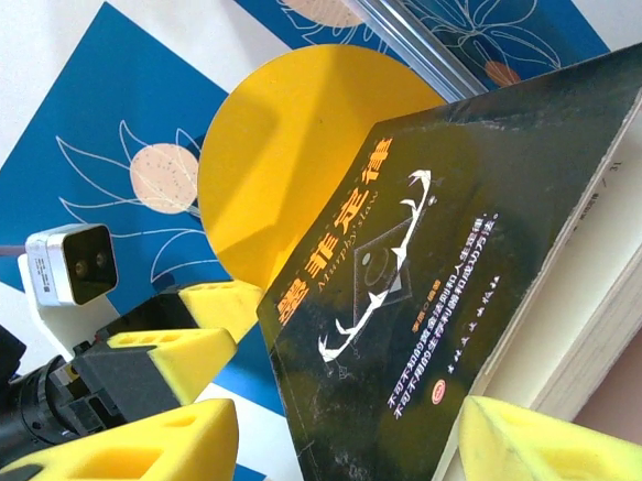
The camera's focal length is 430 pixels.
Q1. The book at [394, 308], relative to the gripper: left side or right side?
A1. Right.

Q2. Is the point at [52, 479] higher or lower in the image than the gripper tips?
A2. Lower.

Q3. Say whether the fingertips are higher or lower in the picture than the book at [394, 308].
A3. Lower.

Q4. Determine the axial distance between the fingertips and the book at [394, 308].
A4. Approx. 7.2 centimetres.

